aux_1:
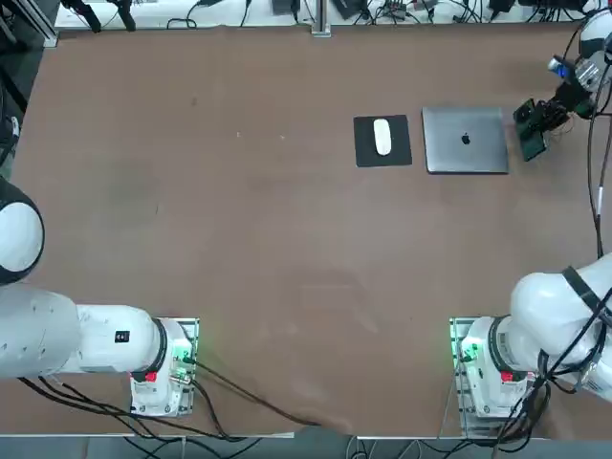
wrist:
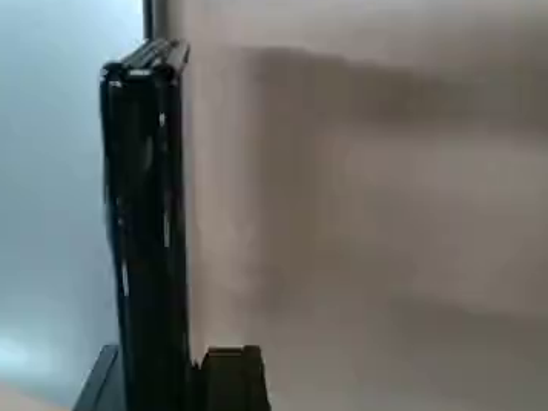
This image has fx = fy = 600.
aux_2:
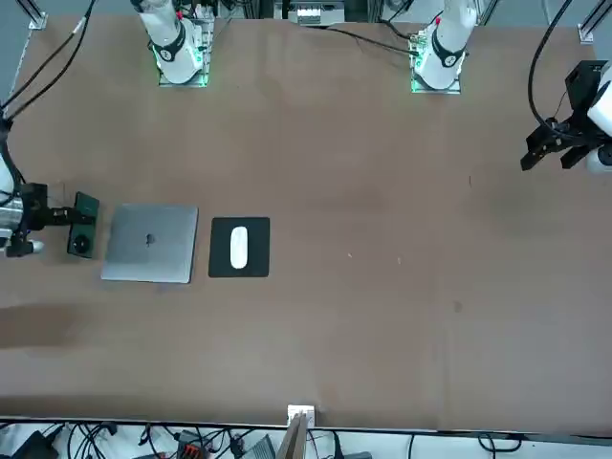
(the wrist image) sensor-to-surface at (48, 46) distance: 19.5 cm
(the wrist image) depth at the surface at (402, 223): 18.7 cm
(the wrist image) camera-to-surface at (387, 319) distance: 20.0 cm
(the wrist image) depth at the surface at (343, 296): 20.2 cm
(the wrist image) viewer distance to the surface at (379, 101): 17.7 cm
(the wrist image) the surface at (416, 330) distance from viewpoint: 19.8 cm
